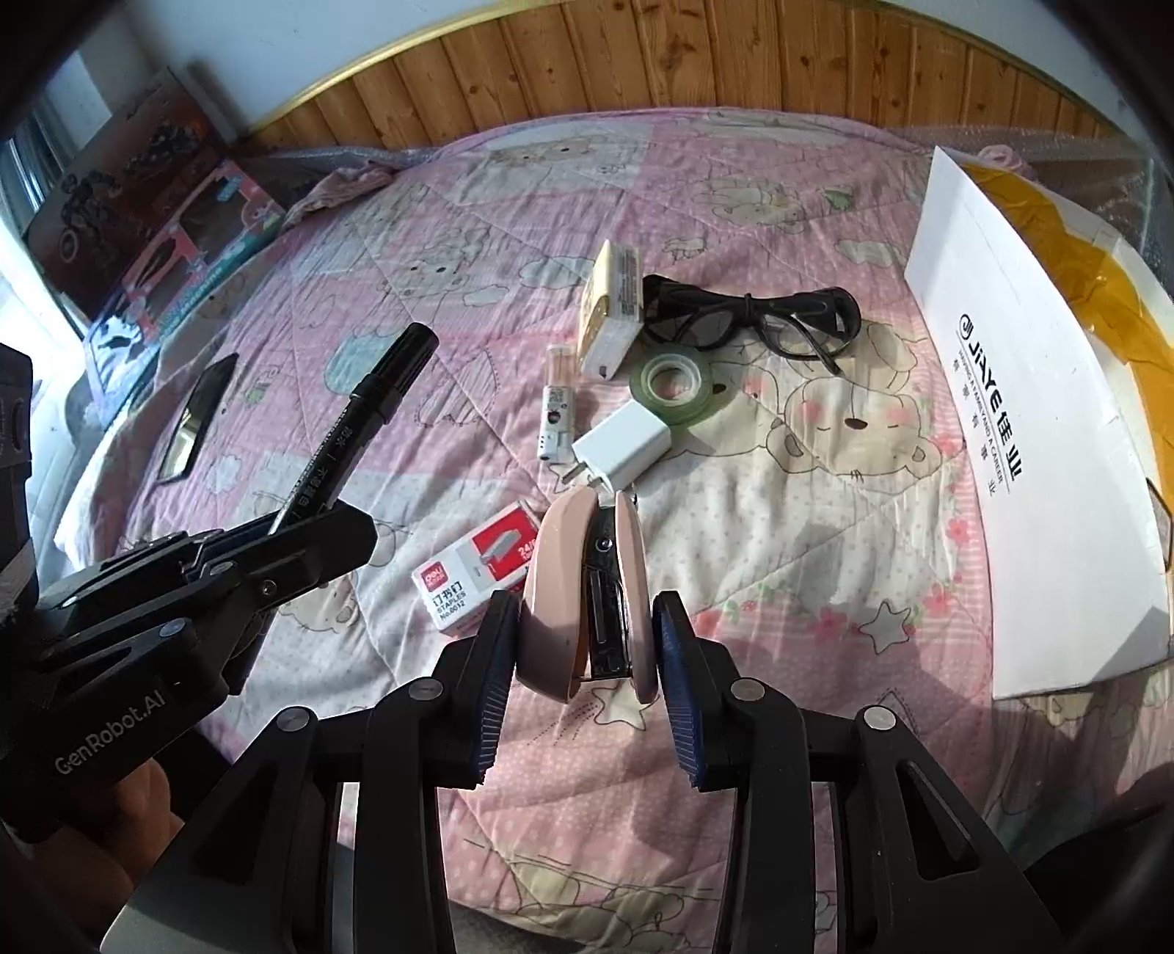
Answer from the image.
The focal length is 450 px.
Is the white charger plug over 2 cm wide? Yes
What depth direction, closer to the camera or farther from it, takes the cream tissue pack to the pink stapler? Closer
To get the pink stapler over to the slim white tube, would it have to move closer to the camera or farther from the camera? Farther
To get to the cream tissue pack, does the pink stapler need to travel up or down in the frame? Up
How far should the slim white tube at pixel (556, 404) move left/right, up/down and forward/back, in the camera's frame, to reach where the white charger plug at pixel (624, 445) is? Right 3.5 cm; down 2.6 cm; back 3.2 cm
